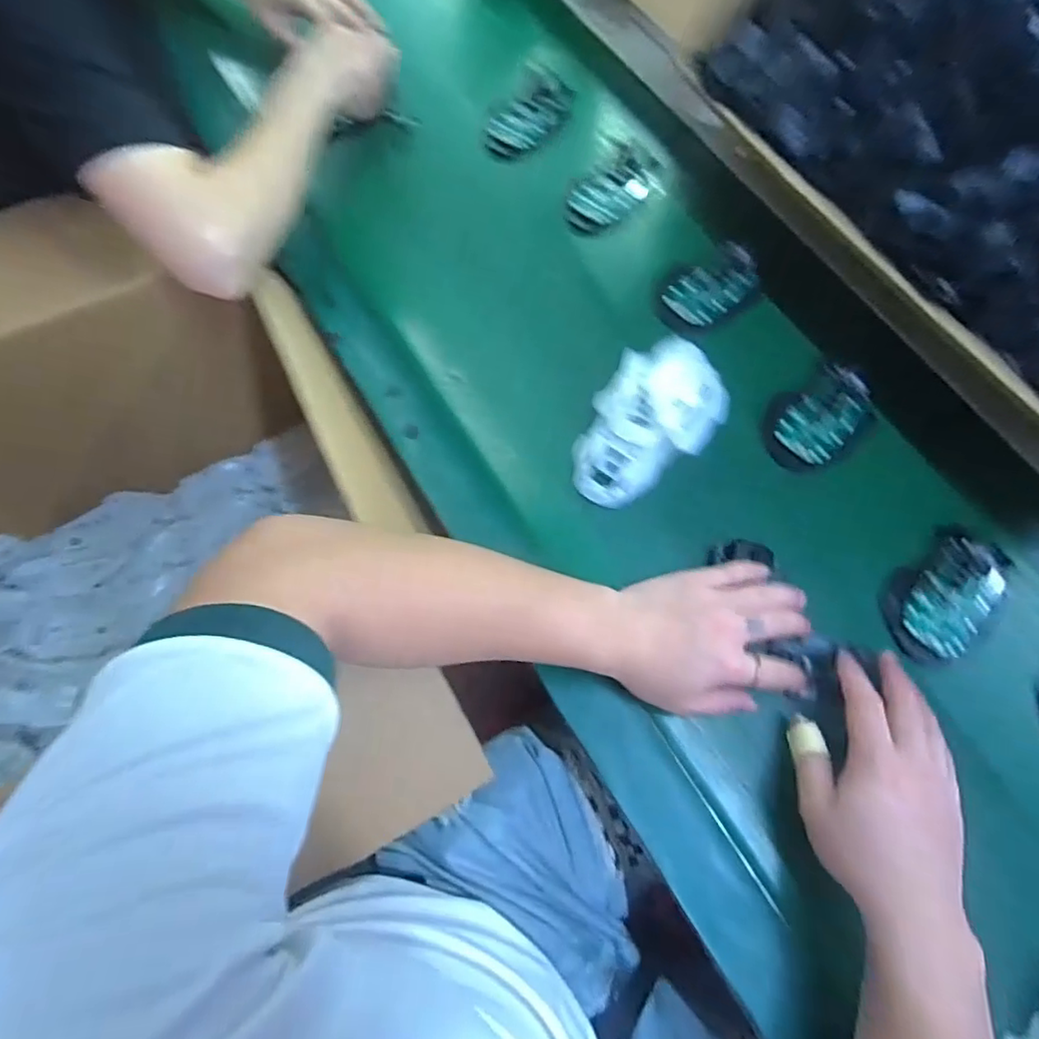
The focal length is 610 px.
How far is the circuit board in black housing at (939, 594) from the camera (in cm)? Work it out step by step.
Opposite edges: (996, 546), (897, 648)
Physical size ~ 11.0 cm
Size in the image = sqrt((996 - 897)**2 + (648 - 546)**2) = 142 px
Distance = focal length * physical size / size in the image = 610 * 11.0 / 142 = 47.3 cm
